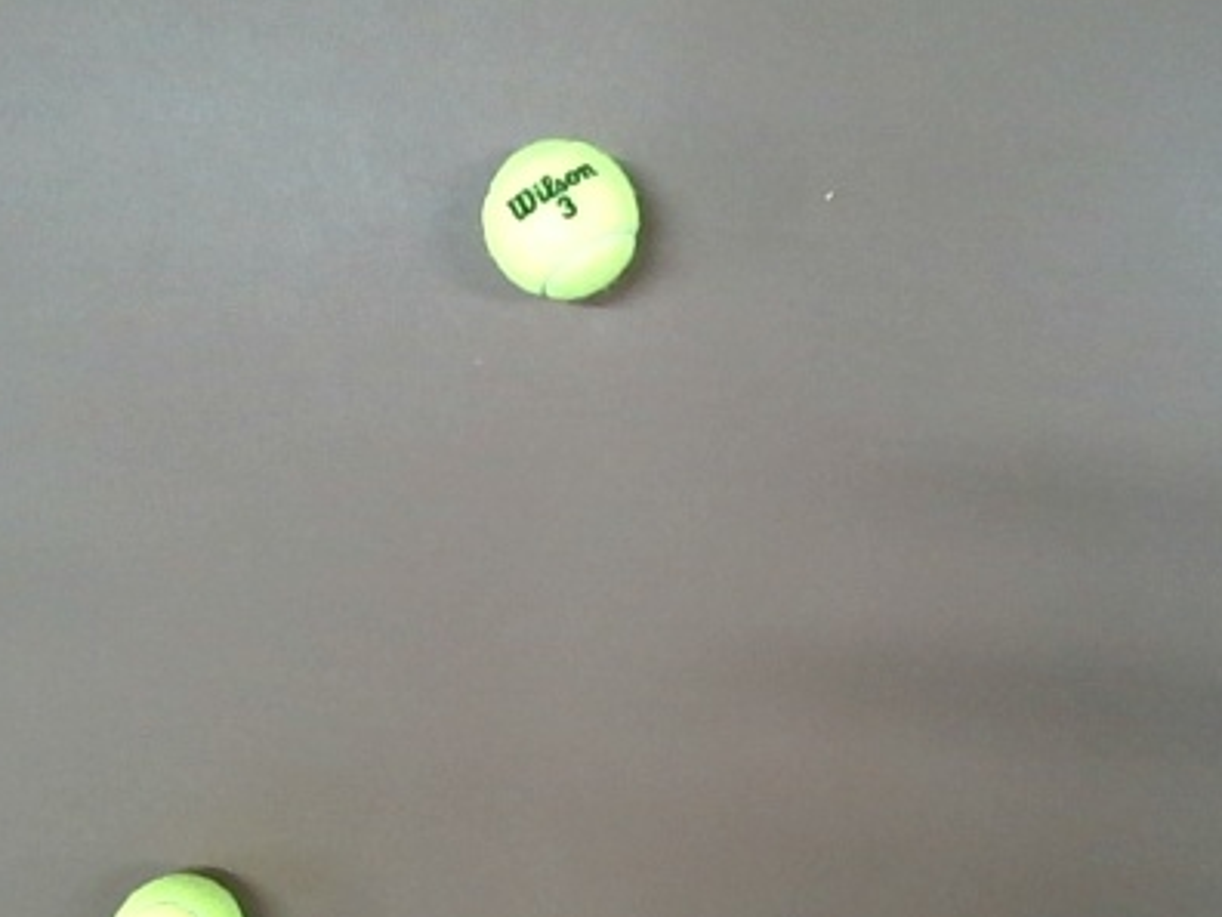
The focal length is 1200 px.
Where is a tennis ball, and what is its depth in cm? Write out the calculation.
Location: (560, 211)
Opposite edges: (560, 140), (560, 297)
Apparent size = 297 - 140 = 157 px
Actual size ≈ 6.6 cm
Distance = focal length × actual size / apparent size = 1200 × 6.6 / 157 = 50.4 cm
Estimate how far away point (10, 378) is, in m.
0.597
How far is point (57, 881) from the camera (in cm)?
66.2
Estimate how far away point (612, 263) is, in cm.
52.5
